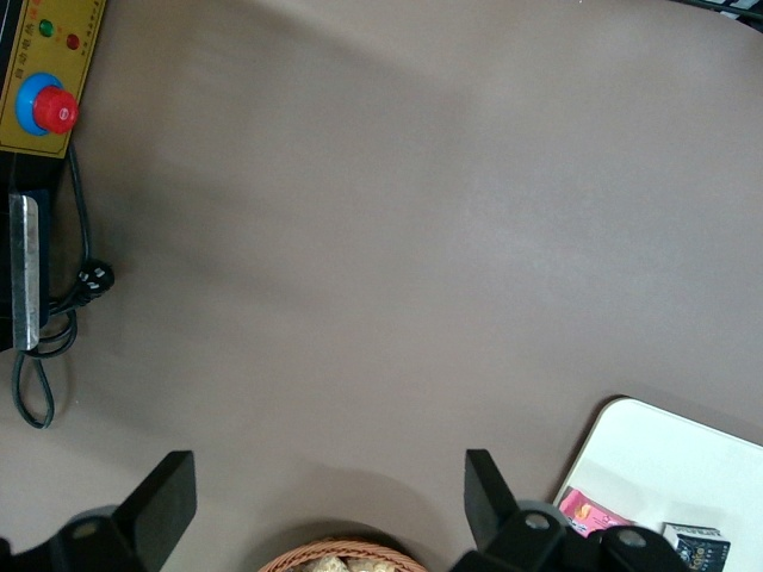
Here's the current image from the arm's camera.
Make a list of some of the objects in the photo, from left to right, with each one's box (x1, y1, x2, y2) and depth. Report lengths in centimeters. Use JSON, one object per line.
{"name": "yellow control box", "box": [0, 0, 106, 157], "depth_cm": 44.0}
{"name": "wicker basket", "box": [259, 539, 427, 572], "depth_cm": 53.8}
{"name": "white tray", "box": [554, 398, 763, 572], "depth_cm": 54.5}
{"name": "pink packet", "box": [559, 489, 632, 537], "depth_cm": 54.2}

